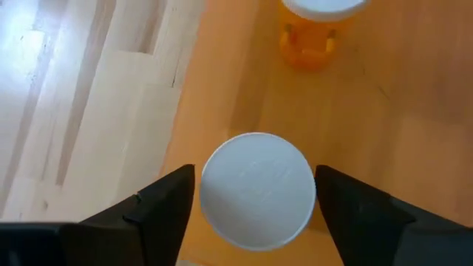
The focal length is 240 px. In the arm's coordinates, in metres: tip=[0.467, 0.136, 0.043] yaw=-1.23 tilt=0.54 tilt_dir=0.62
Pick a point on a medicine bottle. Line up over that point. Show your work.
Medicine bottle: pixel (257, 189)
Going straight down, the gripper lands at: (260, 176)
Gap right in the picture ≈ 0.000 m
Gap up in the picture ≈ -0.005 m
Picture right, in the arm's axes = (cos(yaw), sin(yaw)) = (cos(-1.23), sin(-1.23)) = (0.334, -0.942)
Picture up, in the arm's axes = (-sin(yaw), cos(yaw)) = (0.942, 0.334)
Move = gap right × picture right + gap up × picture up = 0.000 × (0.334, -0.942) + (-0.005) × (0.942, 0.334) = (-0.005, -0.002) m
Goal = tip + move = (0.467, 0.136) + (-0.005, -0.002) = (0.462, 0.134) m
Distance to move = √((-0.005)² + (-0.002)²) = 0.005 m
Lined up already (within 0.02 m)? 0.005 < 0.02, so yes
